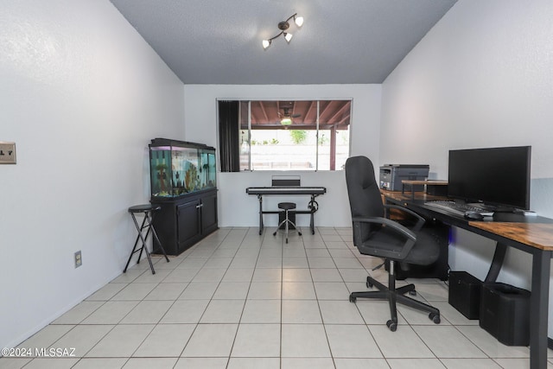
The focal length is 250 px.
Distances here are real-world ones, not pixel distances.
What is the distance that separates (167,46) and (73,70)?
1506 millimetres

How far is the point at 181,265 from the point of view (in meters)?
2.94

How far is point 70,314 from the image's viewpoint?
1.96 meters

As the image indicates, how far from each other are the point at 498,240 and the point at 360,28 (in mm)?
2674

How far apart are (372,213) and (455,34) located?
2014mm

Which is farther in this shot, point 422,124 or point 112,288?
point 422,124

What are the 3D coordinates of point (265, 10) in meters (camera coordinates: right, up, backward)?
(-0.11, 1.85, -2.63)

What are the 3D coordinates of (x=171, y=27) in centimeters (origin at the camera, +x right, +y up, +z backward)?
(-123, 184, -289)

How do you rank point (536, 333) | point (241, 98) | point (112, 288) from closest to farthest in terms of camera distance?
point (536, 333), point (112, 288), point (241, 98)

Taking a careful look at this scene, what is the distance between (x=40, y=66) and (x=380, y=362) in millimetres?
3027

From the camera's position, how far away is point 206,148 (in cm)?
404

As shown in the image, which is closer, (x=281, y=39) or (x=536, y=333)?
(x=536, y=333)

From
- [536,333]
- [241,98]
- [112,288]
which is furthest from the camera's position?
[241,98]

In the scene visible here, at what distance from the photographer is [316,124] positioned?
184 inches

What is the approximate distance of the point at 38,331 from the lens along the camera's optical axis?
5.79 ft

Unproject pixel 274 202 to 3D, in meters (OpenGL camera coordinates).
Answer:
(-0.04, -0.35, -4.70)

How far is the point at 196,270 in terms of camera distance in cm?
279

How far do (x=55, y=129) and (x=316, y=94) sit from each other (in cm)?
380

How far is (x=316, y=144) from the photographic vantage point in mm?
4723

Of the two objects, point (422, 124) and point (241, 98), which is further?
point (241, 98)

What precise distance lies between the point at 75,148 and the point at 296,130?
4.15 metres

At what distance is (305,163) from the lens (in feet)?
16.7

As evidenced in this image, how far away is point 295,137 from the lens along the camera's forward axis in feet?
17.9
